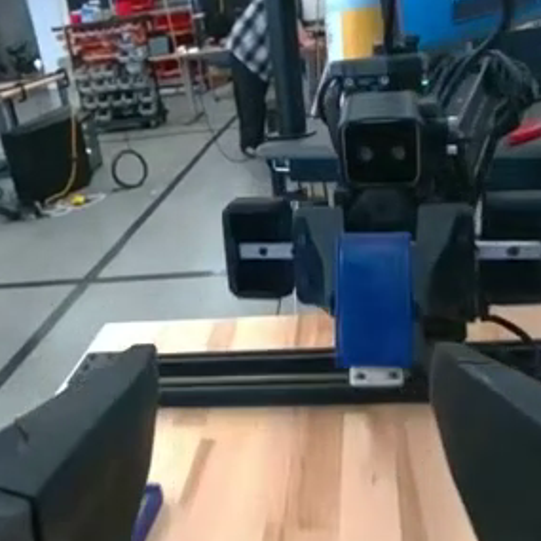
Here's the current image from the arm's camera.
### How much jaw opening does the blue block seen at x=374, y=300 require, in meters?
0.03

### What's the real length of the blue block seen at x=374, y=300, longest dimension, in meters?
0.06

### What distance is the blue block seen at x=374, y=300 from the camera at, in meters?
0.26

